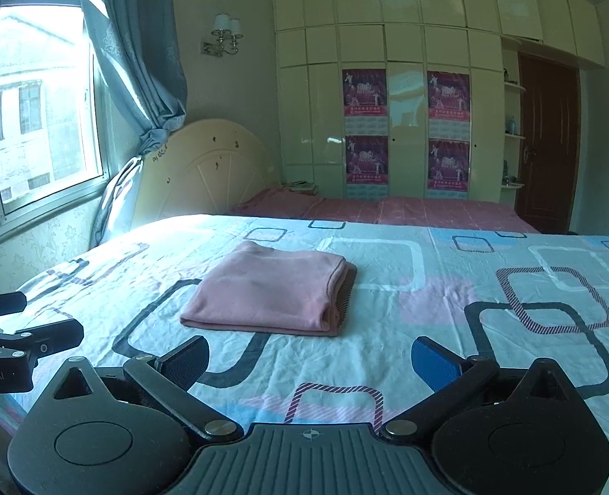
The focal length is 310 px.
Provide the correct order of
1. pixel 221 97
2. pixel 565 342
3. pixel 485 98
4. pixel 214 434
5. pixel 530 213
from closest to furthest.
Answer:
pixel 214 434, pixel 565 342, pixel 221 97, pixel 485 98, pixel 530 213

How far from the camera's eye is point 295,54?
7.479ft

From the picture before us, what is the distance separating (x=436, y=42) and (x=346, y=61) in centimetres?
79.0

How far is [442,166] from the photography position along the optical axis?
2367 mm

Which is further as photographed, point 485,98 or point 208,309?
point 485,98

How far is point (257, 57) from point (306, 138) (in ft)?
2.75

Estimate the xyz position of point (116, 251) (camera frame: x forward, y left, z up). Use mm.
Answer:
(703, 495, -5)

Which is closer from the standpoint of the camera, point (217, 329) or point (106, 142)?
point (217, 329)

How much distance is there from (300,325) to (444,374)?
1.055 feet

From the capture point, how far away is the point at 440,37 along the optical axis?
6.315 feet

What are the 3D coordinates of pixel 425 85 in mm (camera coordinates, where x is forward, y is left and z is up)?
(2140, -980, 1350)

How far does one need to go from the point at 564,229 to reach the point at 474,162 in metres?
1.53

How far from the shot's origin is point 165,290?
1.741ft

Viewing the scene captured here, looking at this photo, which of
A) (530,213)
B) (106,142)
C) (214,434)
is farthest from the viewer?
(530,213)

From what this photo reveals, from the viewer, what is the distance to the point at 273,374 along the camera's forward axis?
1.114 feet

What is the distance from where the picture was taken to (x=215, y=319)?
428 millimetres

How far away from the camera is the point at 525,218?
2584 mm

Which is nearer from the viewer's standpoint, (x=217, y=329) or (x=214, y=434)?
(x=214, y=434)

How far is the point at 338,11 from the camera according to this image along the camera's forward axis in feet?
6.68

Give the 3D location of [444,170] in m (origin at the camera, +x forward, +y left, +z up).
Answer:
(2.376, -1.183, 0.667)

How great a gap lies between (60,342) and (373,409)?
286 mm

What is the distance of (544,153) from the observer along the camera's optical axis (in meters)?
2.30

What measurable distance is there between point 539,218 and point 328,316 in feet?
10.73
